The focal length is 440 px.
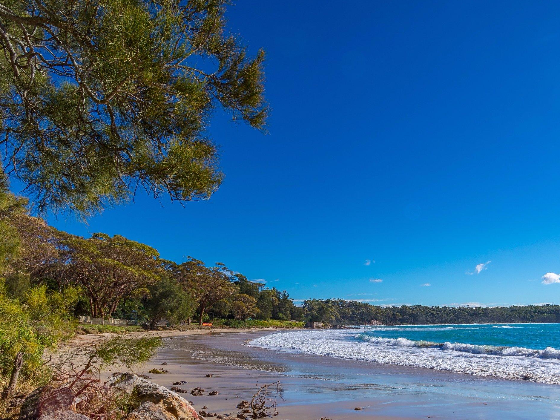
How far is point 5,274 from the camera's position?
761 inches

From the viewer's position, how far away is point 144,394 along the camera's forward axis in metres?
4.89

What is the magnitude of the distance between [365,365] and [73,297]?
38.0ft

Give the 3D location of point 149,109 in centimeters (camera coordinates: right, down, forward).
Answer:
(-117, -91, 440)

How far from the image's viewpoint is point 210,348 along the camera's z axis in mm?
22355

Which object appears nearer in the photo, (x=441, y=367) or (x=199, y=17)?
(x=199, y=17)

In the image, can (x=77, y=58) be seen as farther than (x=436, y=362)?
No

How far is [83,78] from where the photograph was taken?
15.2 ft

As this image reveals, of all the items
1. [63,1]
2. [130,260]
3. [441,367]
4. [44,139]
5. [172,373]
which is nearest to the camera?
[63,1]

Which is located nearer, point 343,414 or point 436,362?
point 343,414

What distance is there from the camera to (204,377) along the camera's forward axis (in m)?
10.8

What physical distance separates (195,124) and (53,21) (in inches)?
54.2

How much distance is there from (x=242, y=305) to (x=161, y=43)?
6181 centimetres

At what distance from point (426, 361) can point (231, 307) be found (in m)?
49.7

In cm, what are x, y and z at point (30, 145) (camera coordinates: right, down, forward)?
(-276, -69, 552)

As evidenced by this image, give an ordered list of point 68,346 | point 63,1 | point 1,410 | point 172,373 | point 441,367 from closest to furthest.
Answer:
point 1,410, point 63,1, point 68,346, point 172,373, point 441,367

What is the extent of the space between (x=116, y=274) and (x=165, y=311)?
316 inches

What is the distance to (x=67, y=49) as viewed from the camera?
436 cm

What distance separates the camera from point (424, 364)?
49.0ft

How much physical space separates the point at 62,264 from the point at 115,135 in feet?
106

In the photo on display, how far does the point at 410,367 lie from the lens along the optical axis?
14.2 meters

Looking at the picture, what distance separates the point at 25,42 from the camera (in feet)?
16.2

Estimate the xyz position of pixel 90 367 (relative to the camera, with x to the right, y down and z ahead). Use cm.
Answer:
(-215, 186, 534)
